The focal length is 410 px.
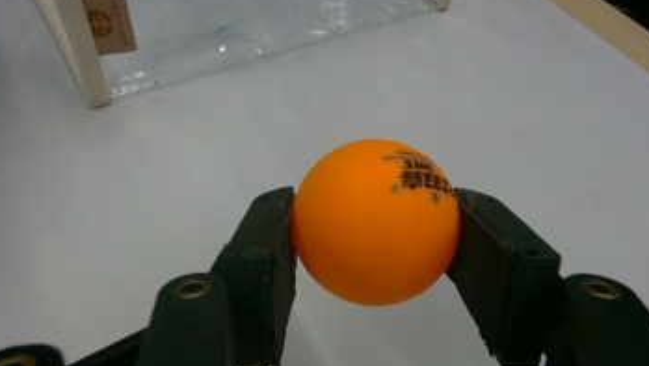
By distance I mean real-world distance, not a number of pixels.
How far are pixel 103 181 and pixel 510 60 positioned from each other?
0.864 feet

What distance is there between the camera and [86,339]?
153mm

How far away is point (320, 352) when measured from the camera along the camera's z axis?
0.520 ft

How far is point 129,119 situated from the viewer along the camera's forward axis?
0.706 ft

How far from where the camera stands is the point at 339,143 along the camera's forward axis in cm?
22.0

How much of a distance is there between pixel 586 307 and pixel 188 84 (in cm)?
22.3

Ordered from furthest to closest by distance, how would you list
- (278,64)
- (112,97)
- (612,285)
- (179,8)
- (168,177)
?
(179,8)
(278,64)
(112,97)
(168,177)
(612,285)

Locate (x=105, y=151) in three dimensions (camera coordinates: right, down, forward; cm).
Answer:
(-10.7, -1.5, 20.2)

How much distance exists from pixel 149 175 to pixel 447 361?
0.159m

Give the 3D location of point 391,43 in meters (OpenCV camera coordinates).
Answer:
(0.046, -0.094, 0.276)

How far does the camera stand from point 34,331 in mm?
153

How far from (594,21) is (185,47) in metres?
0.352

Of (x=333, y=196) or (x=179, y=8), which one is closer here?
(x=333, y=196)

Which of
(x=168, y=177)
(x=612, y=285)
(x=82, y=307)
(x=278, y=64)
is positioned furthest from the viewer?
(x=278, y=64)

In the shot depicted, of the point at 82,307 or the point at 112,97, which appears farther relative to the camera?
the point at 112,97

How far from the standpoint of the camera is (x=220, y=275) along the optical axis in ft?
0.225

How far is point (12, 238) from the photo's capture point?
17.3 cm

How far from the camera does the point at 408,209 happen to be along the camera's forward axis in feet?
0.226

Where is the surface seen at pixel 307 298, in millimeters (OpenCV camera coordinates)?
(-7, 49, 170)

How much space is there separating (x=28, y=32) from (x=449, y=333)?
28.2cm

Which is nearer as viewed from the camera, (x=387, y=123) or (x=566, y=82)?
(x=387, y=123)

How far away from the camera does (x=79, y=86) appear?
22.4 cm

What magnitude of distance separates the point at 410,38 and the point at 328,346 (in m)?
0.214
